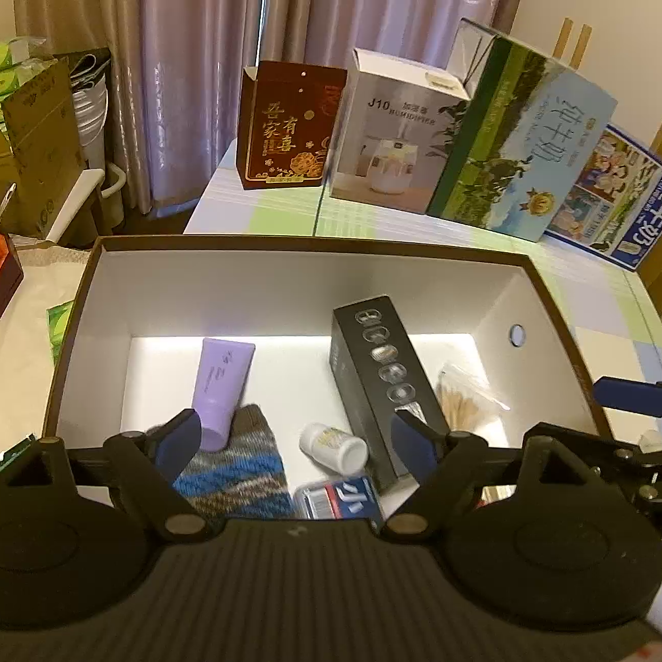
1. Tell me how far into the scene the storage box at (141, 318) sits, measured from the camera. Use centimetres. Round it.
It's about 29 centimetres away.
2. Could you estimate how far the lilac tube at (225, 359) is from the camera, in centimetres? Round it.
Estimated at 29 centimetres.
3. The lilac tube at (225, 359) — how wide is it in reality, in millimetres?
Best guess: 32 millimetres.
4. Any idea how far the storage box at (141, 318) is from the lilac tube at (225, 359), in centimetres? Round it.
It comes to 8 centimetres.
